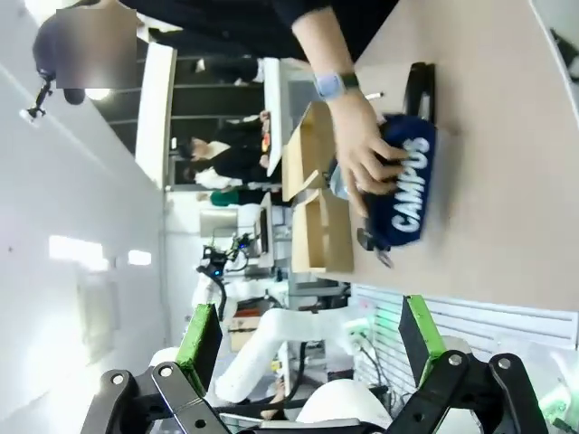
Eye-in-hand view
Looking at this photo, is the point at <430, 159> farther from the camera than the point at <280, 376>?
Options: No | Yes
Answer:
No
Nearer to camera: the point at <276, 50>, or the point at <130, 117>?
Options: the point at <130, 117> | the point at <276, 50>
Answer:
the point at <276, 50>
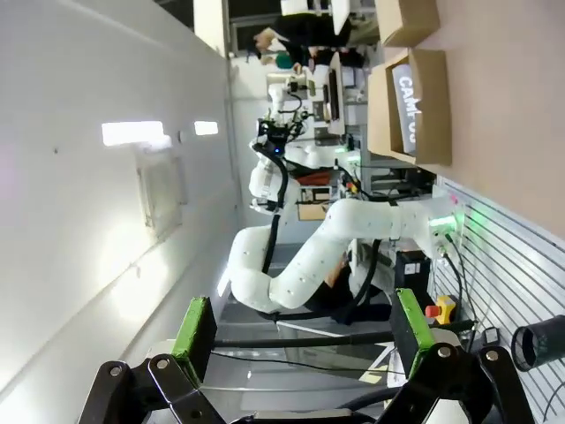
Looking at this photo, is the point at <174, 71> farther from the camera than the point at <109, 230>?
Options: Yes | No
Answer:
Yes
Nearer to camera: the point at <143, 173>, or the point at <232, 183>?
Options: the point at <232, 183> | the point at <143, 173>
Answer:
the point at <143, 173>
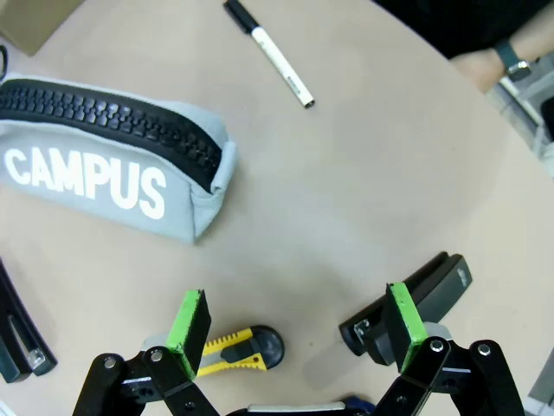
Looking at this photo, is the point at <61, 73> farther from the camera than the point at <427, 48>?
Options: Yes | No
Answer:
No
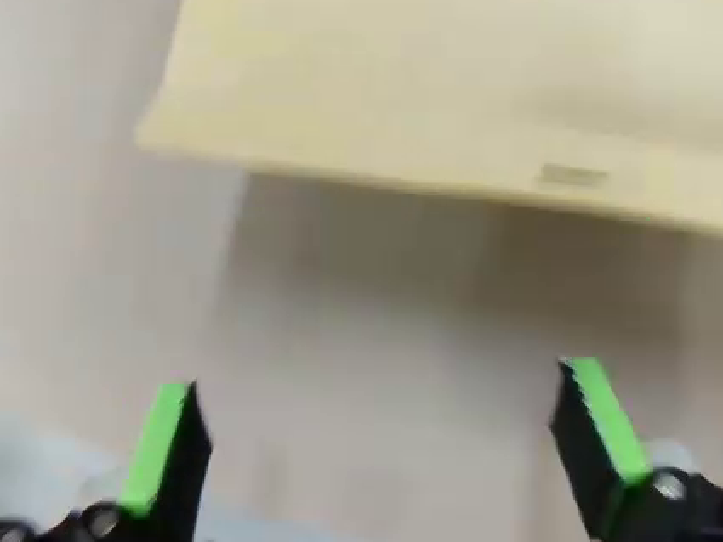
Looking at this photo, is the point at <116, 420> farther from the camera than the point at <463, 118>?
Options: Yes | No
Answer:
Yes
